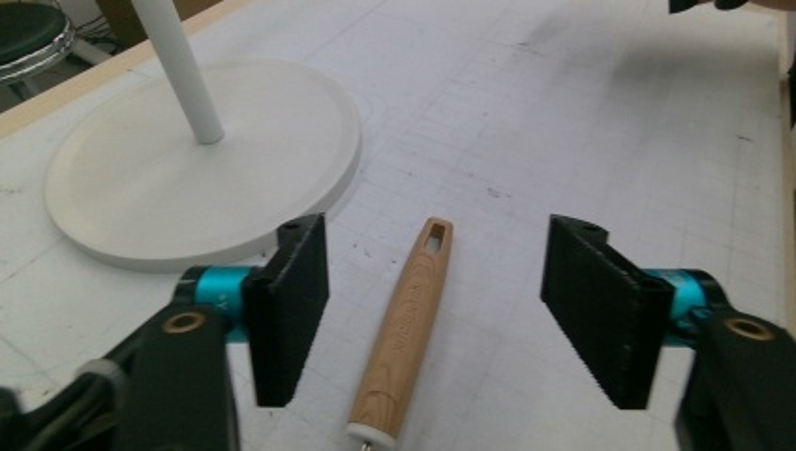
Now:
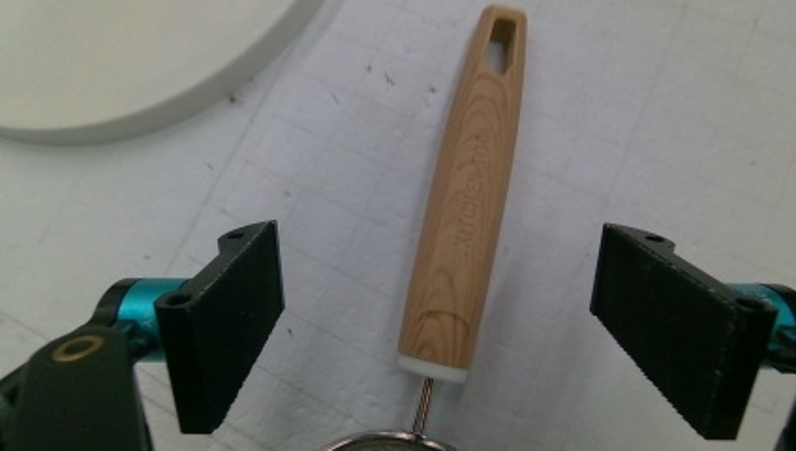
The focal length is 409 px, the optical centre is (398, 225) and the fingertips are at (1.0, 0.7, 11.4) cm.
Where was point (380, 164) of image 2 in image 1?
[354, 303]
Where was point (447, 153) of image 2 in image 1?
[396, 296]
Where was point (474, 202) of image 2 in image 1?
[409, 324]
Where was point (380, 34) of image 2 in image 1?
[364, 227]
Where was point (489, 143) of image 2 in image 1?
[421, 291]
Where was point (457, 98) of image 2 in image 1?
[406, 266]
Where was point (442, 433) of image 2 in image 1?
out of view
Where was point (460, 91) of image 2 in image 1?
[409, 262]
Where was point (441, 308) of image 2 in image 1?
[380, 389]
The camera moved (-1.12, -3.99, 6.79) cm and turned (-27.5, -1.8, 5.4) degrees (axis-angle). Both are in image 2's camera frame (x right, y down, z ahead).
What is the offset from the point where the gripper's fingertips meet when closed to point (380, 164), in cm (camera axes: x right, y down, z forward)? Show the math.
Match in image 1: (354, 303)
Lens distortion: small
With the camera's turn undone = (354, 303) rotated by (27.5, 1.8, -5.4) degrees = (364, 106)
Disparity in y = 106 - 164 = -58 px
Pixels from centre = 106 - 225 = -119 px
Depth = (focal length * move down - pixels from centre * move ahead) / disparity = (409 * (-3.99) - (-119) * 6.79) / (-58) = (-1631.91 - (-808.01)) / (-58) = -823.9 / (-58) = 14.2 cm
Right of the camera = (x - centre x) * depth / focal length = (380 - 398) * 14.2 / 409 = -0.6 cm
Down from the camera = (y - centre y) * depth / focal length = (164 - 225) * 14.2 / 409 = -2.1 cm
Offset = (right, down, depth) - fingertips = (-0.6, -2.1, 14.2) - (1.0, 0.7, 11.4) = (-1.6, -2.8, 2.8) cm
Between the fingers? no
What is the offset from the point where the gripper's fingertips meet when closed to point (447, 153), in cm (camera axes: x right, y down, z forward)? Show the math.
Match in image 1: (396, 296)
Lens distortion: small
With the camera's turn undone = (396, 296) rotated by (27.5, 1.8, -5.4) degrees = (407, 94)
Disparity in y = 94 - 153 = -59 px
Pixels from centre = 94 - 225 = -131 px
Depth = (focal length * move down - pixels from centre * move ahead) / disparity = (409 * (-3.99) - (-131) * 6.79) / (-59) = (-1631.91 - (-889.49)) / (-59) = -742.42 / (-59) = 12.6 cm
Right of the camera = (x - centre x) * depth / focal length = (447 - 398) * 12.6 / 409 = 1.5 cm
Down from the camera = (y - centre y) * depth / focal length = (153 - 225) * 12.6 / 409 = -2.2 cm
Offset = (right, down, depth) - fingertips = (1.5, -2.2, 12.6) - (1.0, 0.7, 11.4) = (0.5, -2.9, 1.2) cm
Between the fingers? no
